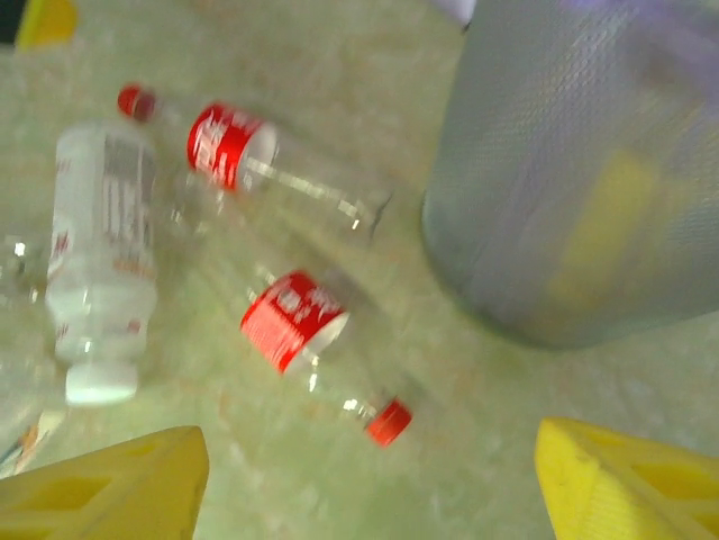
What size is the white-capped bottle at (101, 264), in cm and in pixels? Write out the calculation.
True size: about 19.9 cm
Opposite edges: (101, 123), (101, 403)
Size in pixels = 403 - 123 = 280 px
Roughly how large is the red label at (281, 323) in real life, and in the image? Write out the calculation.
True size: about 5.8 cm
Opposite edges: (257, 347), (320, 286)
Size in pixels = sqrt((320 - 257)^2 + (347 - 286)^2) = 88 px
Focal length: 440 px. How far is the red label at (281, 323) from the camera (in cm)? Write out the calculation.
Depth = focal length * true size / size in pixels = 440 * 5.8 / 88 = 29.0 cm
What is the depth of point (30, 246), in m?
0.345
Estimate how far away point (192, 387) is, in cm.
31.9
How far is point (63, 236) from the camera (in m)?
0.290
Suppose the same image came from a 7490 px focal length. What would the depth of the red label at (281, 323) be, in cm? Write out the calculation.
Depth = focal length * true size / size in pixels = 7490 * 5.8 / 88 = 493.7 cm
